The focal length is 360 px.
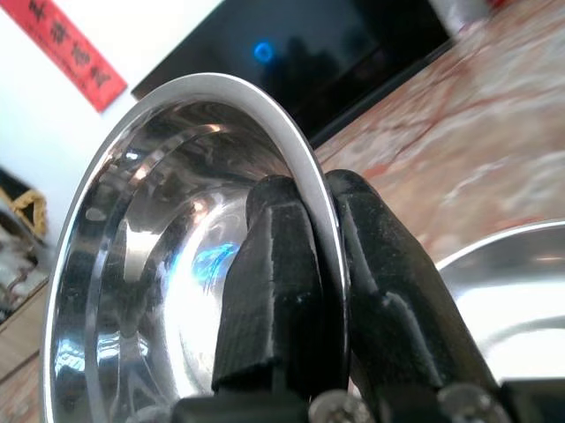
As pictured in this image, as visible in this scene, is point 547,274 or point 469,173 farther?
point 469,173

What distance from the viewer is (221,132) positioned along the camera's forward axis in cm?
13.3

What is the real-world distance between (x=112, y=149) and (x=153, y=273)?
0.192 ft

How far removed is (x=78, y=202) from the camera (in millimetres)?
155

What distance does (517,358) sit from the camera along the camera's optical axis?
19.4 cm

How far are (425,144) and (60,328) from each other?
18.50 inches

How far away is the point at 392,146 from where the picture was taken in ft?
1.85

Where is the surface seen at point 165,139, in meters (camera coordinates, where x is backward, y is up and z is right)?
(-0.147, 0.028, -0.048)

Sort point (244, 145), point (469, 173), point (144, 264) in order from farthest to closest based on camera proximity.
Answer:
point (469, 173)
point (144, 264)
point (244, 145)

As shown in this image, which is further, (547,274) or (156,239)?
(547,274)

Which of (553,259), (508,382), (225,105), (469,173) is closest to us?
(508,382)

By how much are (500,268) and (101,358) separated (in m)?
0.22

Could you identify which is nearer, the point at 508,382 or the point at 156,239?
the point at 508,382

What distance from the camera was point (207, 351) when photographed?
14.5 centimetres

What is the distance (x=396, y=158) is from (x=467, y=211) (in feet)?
0.67

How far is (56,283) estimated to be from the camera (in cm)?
15.5

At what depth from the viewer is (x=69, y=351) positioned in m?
0.15

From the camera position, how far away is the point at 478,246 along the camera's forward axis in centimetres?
21.9

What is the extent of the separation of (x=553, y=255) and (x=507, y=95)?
1.068 ft

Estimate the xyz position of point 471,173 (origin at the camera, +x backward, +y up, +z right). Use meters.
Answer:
(-0.373, 0.036, 0.201)

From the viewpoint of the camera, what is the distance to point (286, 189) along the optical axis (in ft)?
0.26

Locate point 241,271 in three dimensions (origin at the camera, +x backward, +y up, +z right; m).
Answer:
(-0.062, -0.011, -0.007)

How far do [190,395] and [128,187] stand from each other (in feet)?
0.30
